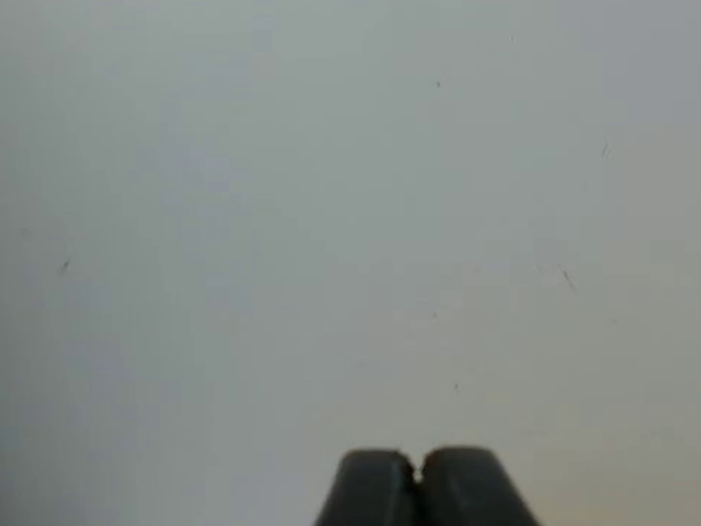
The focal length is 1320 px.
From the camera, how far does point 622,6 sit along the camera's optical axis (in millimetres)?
646

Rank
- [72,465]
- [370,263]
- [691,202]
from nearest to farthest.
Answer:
1. [691,202]
2. [370,263]
3. [72,465]

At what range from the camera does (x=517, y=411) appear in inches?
30.55

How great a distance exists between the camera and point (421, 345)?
79.8 cm

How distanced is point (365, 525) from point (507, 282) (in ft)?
2.138

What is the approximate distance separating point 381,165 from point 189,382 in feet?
0.823

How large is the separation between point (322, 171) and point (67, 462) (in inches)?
15.18

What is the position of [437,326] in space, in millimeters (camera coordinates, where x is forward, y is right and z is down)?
(785, 52, 38)

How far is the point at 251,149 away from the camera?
32.18 inches

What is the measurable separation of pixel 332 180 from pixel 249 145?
63 millimetres

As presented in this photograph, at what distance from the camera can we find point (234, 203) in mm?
842

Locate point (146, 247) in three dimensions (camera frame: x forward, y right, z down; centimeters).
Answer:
(90.5, -13.9, -1.1)

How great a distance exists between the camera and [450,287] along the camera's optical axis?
2.521 ft

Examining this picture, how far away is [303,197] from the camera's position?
2.649ft

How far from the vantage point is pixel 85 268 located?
95.0 cm

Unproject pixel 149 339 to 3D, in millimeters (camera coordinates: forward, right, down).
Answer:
(937, -141, 54)

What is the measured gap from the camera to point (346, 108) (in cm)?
76.4

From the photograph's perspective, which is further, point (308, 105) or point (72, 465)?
point (72, 465)

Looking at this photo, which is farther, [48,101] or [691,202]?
[48,101]

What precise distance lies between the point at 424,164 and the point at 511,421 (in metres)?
0.161

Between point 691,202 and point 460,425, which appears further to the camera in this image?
point 460,425

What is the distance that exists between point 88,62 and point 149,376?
9.01 inches

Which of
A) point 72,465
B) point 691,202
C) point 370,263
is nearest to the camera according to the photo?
point 691,202
